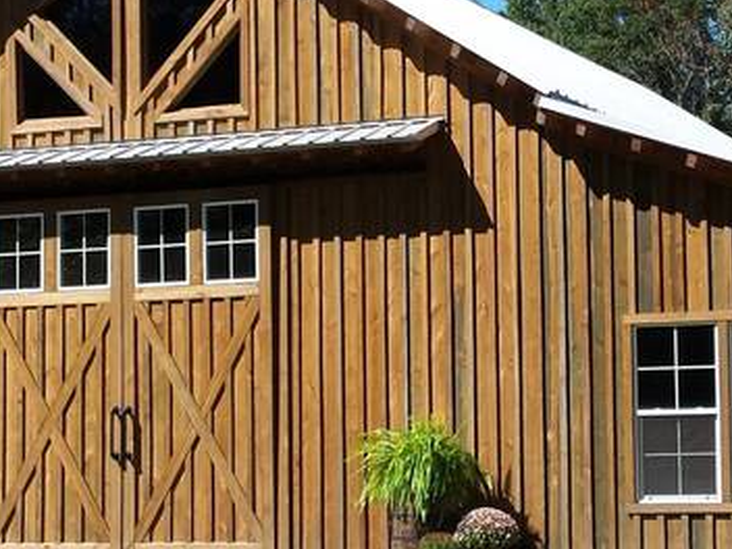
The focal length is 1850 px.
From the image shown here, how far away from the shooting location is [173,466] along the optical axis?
57.3ft

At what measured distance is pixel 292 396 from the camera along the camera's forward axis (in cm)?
1710

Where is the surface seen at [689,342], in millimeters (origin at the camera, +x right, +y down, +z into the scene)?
(2755, 576, 15677)

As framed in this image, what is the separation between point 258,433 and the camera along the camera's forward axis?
1712cm

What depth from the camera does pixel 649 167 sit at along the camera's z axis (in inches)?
622

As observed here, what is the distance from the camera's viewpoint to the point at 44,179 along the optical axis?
17758 mm

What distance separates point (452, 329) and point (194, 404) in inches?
103

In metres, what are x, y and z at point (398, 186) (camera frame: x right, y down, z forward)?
(0.29, -0.80, 16.76)

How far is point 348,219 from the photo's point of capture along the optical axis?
16916mm

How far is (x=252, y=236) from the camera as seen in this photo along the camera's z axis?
17.3 meters

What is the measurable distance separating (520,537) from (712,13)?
99.7ft

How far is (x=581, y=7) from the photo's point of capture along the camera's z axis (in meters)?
47.6

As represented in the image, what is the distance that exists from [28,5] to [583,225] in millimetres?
6110

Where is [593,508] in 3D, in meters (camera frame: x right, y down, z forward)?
(1.97, 2.02, 15.93)

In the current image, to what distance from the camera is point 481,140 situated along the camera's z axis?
16480mm

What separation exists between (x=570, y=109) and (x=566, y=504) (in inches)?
135

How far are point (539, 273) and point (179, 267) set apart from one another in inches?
140

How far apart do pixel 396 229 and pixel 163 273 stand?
2395 millimetres
